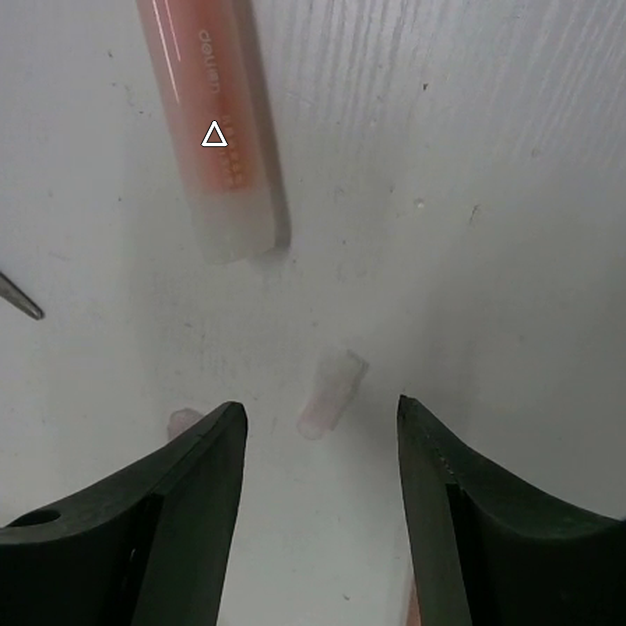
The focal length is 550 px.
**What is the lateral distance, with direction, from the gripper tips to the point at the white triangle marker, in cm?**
2.5 cm to the left, more or less.

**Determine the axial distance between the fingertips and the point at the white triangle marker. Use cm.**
Estimated 4.2 cm.

